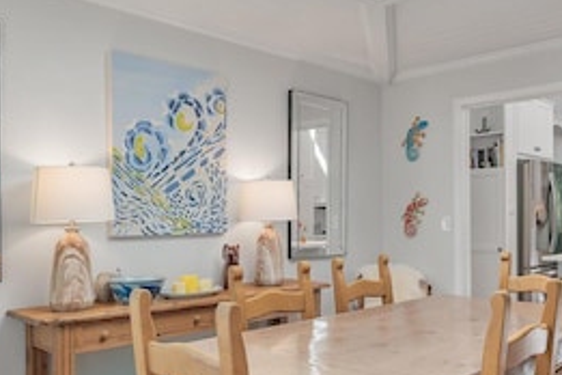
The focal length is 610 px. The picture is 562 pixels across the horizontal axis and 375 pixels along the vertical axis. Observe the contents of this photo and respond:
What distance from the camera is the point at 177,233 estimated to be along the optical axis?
3.60 meters

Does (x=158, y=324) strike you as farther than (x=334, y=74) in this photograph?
No

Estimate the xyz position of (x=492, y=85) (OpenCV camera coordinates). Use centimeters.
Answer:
(152, -72, 426)

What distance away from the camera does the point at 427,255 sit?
4.61 meters

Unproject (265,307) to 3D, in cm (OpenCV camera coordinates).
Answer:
(-5, 45, 223)

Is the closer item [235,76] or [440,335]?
[440,335]

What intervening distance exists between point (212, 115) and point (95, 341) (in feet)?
5.19

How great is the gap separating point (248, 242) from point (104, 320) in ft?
4.42

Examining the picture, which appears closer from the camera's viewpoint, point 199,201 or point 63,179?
point 63,179

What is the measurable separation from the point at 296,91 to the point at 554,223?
2.83 m

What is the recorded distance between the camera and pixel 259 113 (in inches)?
162

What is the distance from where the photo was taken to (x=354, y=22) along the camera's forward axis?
12.9 ft

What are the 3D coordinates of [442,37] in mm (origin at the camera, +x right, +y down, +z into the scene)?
(1128, -1019, 4147)

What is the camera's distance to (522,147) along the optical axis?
507 centimetres

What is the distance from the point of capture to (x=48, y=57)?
3180mm

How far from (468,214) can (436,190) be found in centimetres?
31

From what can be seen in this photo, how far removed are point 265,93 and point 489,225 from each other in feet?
7.08

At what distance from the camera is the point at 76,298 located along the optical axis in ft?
9.61

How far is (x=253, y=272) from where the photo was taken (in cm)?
396

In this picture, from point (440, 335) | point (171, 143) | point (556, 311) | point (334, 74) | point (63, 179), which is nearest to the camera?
point (556, 311)

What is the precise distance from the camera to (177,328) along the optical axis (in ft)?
10.1

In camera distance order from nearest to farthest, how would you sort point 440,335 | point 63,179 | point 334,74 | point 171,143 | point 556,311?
point 556,311
point 440,335
point 63,179
point 171,143
point 334,74

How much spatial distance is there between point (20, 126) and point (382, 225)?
9.42ft
